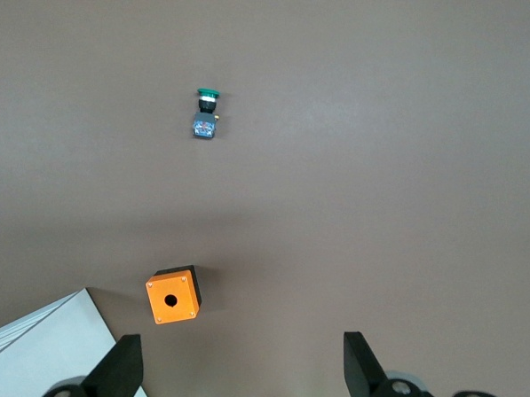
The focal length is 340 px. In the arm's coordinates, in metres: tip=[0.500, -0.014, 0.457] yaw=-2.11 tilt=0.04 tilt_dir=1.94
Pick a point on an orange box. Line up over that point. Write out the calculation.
Orange box: at (173, 292)
Going straight down, the gripper lands at: (263, 208)
Error right in the picture ≈ -0.154 m
Error up in the picture ≈ -0.134 m
Picture right, in the arm's axes = (cos(yaw), sin(yaw)) = (cos(-2.11), sin(-2.11)) = (-0.513, -0.858)
Picture up, in the arm's axes = (-sin(yaw), cos(yaw)) = (0.858, -0.513)
Move = error right * picture right + error up * picture up = -0.154 * (-0.513, -0.858) + (-0.134) * (0.858, -0.513) = (-0.036, 0.201) m
Target = tip + move = (0.500, -0.014) + (-0.036, 0.201) = (0.464, 0.187) m
Length of the move = sqrt((-0.036)^2 + 0.201^2) = 0.204 m
Already lined up (within 0.02 m)? 0.204 >= 0.02, so no
